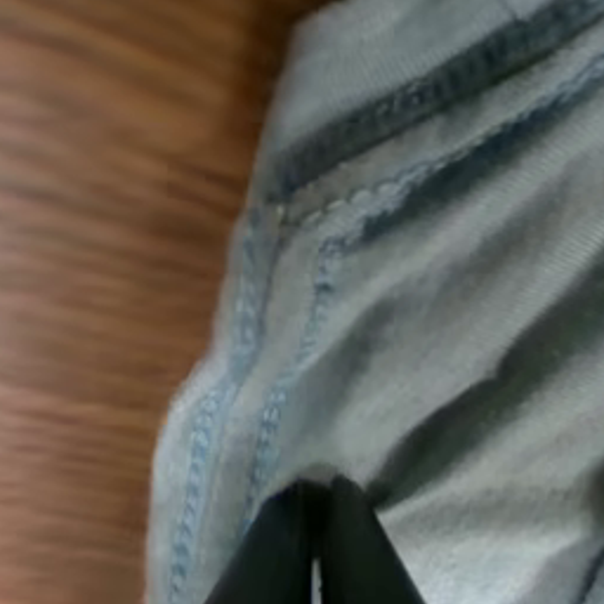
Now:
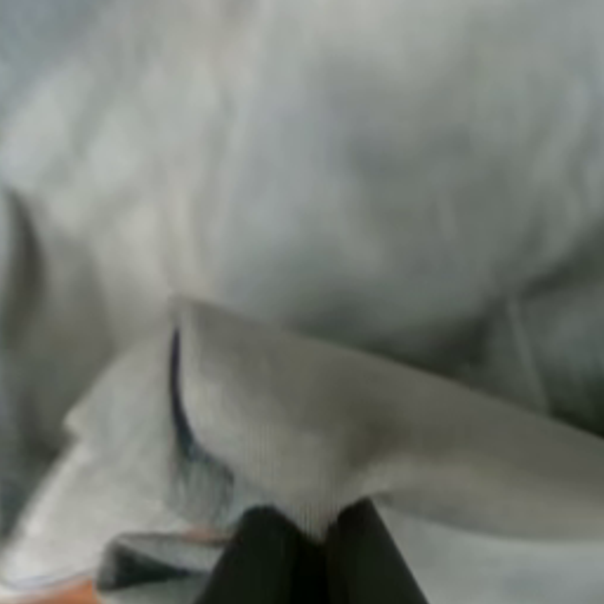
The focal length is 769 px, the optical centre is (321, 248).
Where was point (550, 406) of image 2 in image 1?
out of view
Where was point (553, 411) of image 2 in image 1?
out of view
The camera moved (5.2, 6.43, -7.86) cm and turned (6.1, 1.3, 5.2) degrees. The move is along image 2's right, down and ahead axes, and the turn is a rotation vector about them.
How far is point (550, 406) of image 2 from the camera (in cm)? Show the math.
Same point in image 1: out of view, so can't triangulate
Depth by eye ≈ 20.9 cm
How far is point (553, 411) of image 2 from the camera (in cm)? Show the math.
Same point in image 1: out of view, so can't triangulate
Depth by eye ≈ 21.0 cm
